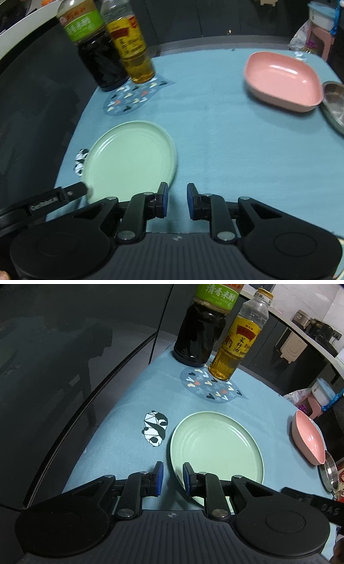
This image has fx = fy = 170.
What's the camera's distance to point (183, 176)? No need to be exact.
20 cm.
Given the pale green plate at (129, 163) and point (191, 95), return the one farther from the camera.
Point (191, 95).
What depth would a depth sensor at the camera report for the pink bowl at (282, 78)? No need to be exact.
24 cm.
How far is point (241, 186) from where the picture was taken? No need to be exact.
17 cm.
